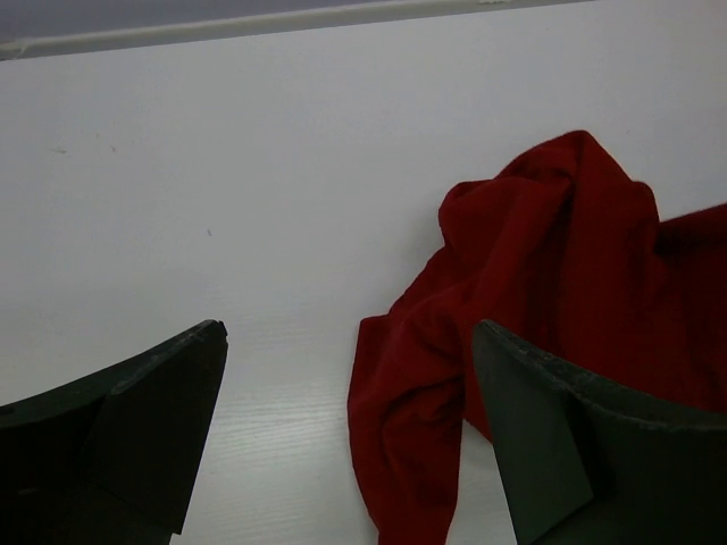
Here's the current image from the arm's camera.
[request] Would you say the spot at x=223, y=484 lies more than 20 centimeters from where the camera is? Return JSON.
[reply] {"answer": true}
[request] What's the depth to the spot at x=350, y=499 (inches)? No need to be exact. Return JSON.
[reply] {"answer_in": 12}
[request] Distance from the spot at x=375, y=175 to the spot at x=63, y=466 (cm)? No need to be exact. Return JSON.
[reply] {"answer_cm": 37}
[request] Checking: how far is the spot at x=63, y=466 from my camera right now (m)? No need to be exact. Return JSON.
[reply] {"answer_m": 0.07}
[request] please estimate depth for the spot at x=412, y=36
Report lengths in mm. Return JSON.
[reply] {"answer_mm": 483}
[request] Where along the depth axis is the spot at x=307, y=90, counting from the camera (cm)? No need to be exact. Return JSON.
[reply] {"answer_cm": 46}
